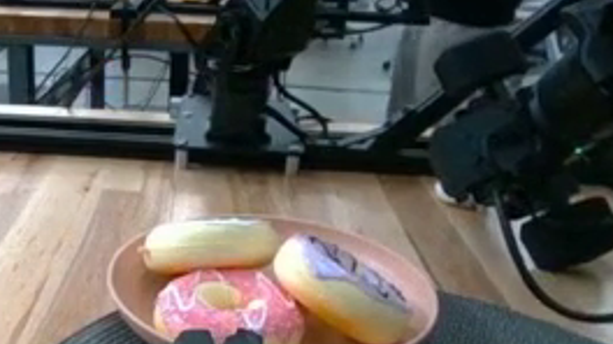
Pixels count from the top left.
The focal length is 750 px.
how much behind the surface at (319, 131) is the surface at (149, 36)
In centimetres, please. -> 78.2
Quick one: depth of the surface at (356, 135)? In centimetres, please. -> 78.6
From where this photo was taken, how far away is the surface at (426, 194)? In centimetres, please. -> 71.3
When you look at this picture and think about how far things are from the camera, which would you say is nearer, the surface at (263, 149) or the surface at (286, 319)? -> surface at (286, 319)
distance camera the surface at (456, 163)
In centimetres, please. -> 56.0
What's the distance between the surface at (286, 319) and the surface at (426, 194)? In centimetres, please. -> 34.1
